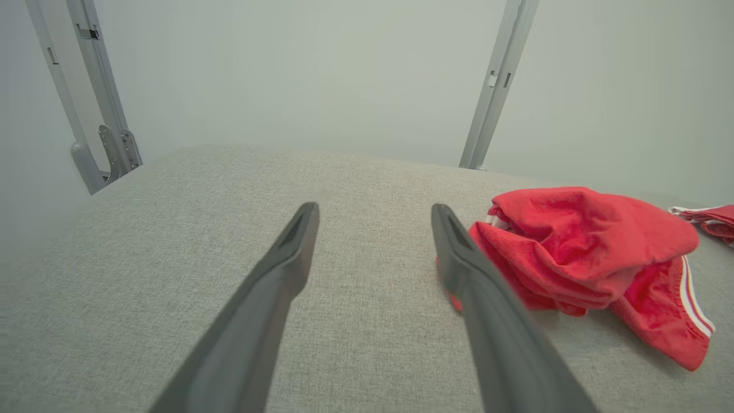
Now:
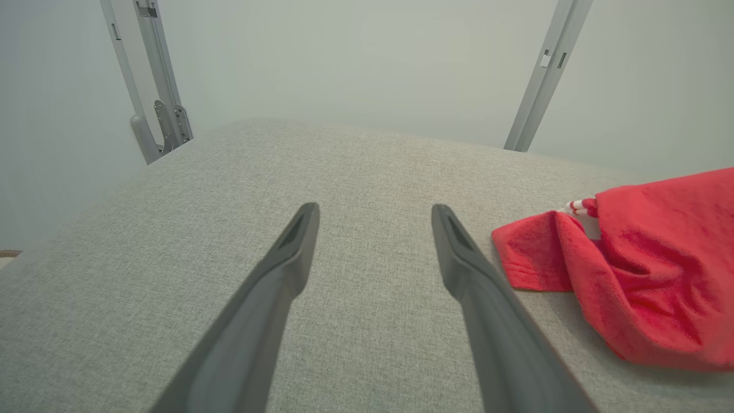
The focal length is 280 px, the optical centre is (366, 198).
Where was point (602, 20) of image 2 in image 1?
[540, 43]
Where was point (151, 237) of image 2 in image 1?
[72, 287]
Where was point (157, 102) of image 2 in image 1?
[102, 127]
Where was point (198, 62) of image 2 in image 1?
[145, 85]
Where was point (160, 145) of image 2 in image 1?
[106, 172]
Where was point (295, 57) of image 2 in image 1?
[249, 80]
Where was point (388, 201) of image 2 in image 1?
[336, 230]
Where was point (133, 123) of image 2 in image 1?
[73, 150]
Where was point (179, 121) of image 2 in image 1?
[126, 146]
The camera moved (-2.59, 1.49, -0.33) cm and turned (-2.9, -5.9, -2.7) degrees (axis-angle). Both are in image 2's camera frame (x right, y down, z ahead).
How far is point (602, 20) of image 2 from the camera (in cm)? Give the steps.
In image 1: (540, 43)
Lens distortion: too large to triangulate
Estimated depth: about 58.4 cm
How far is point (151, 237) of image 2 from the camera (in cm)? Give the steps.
In image 1: (72, 287)
Lens distortion: too large to triangulate
Estimated depth: about 23.8 cm
